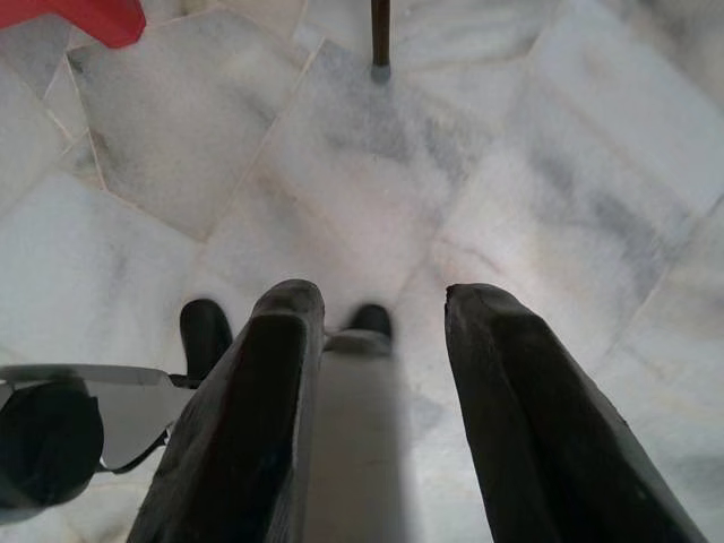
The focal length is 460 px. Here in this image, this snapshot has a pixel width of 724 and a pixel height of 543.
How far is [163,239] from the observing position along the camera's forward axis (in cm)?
64.3

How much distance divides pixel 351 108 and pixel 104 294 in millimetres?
443

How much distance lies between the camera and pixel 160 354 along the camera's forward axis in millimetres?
649

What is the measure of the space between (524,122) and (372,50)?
221mm

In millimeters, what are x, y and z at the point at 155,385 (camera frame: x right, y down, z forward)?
(-179, 107, 402)

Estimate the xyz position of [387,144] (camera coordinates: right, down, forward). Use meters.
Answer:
(0.042, -0.165, 0.612)

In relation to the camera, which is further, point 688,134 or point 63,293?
point 63,293

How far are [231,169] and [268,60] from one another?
0.158m

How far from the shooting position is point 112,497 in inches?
26.04

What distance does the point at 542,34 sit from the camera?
0.589m

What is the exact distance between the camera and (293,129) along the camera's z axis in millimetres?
622

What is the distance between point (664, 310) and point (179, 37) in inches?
30.00

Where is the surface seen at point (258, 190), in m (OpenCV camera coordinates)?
(-0.137, -0.105, 0.629)

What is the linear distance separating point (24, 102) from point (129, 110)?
0.161 m

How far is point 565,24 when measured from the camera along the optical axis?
1.923ft

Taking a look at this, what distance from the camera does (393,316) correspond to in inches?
24.45

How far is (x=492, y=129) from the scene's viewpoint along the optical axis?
60.0 cm

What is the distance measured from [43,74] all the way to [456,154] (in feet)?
1.974

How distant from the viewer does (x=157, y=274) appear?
64.5 centimetres
